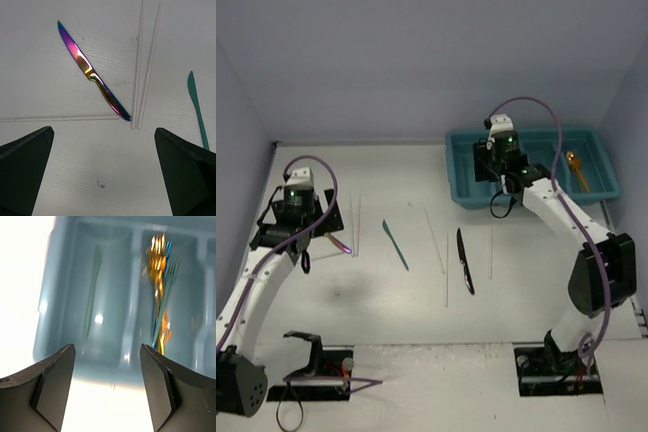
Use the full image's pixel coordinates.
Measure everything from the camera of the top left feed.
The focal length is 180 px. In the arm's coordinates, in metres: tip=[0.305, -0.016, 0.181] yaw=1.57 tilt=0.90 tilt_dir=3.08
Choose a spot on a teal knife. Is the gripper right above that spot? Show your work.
Teal knife: at (197, 108)
Where the gripper would land: (100, 122)
Gap right in the picture ≈ 0.178 m
Gap up in the picture ≈ 0.026 m
Picture right, in the arm's axes = (cos(yaw), sin(yaw)) = (cos(1.57), sin(1.57)) = (0.001, 1.000)
Picture up, in the arm's axes = (-sin(yaw), cos(yaw)) = (-1.000, 0.001)
Move = gap right × picture right + gap up × picture up = 0.178 × (0.001, 1.000) + 0.026 × (-1.000, 0.001) = (-0.026, 0.178) m
Target = tip + move = (0.305, -0.016) + (-0.026, 0.178) = (0.279, 0.162) m
Distance to move = √((-0.026)² + 0.178²) = 0.180 m
Lined up (within 0.02 m)? 0.180 ≥ 0.02, so no
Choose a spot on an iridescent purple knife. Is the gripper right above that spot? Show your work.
Iridescent purple knife: at (92, 76)
Where the gripper would land: (100, 122)
Gap right in the picture ≈ -0.016 m
Gap up in the picture ≈ 0.081 m
Picture right, in the arm's axes = (cos(yaw), sin(yaw)) = (cos(1.57), sin(1.57)) = (0.001, 1.000)
Picture up, in the arm's axes = (-sin(yaw), cos(yaw)) = (-1.000, 0.001)
Move = gap right × picture right + gap up × picture up = -0.016 × (0.001, 1.000) + 0.081 × (-1.000, 0.001) = (-0.081, -0.016) m
Target = tip + move = (0.305, -0.016) + (-0.081, -0.016) = (0.224, -0.032) m
Distance to move = √((-0.081)² + (-0.016)²) = 0.083 m
Lined up (within 0.02 m)? 0.083 ≥ 0.02, so no
